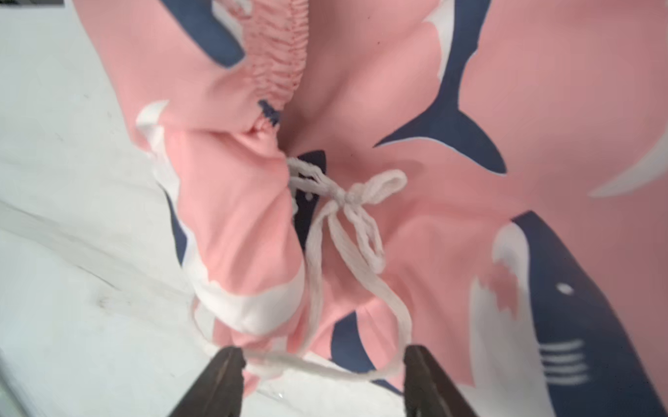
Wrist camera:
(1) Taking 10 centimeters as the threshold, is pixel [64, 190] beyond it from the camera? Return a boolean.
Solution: true
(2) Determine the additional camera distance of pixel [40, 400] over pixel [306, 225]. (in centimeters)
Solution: about 10.0 centimeters
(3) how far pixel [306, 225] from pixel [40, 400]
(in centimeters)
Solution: about 25.5 centimeters
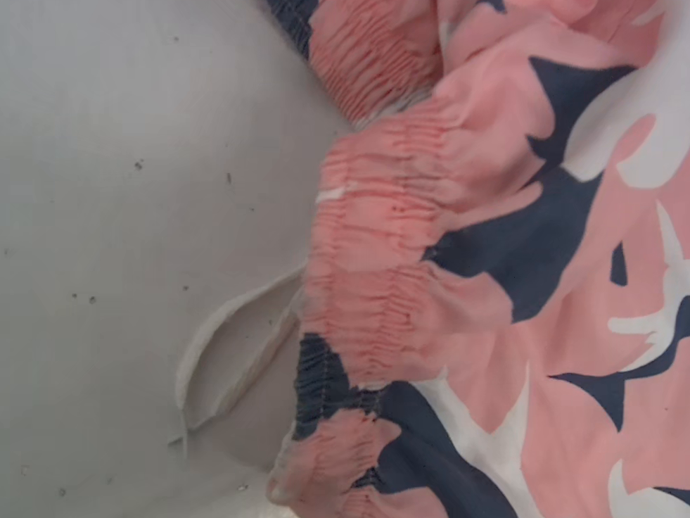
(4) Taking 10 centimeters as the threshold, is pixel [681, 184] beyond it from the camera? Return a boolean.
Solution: true
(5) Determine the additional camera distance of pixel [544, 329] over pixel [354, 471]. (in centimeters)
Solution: about 4.5 centimeters
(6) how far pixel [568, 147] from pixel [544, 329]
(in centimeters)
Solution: about 7.0 centimeters
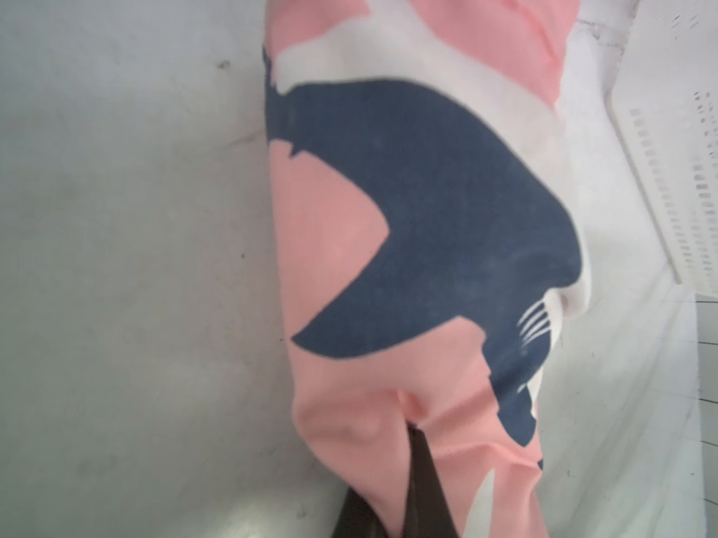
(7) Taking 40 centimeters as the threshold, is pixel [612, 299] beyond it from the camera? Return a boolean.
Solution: false
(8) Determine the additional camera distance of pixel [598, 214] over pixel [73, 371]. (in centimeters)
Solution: about 15.8 centimeters
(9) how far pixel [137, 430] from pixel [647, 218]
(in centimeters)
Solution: about 42.5 centimeters
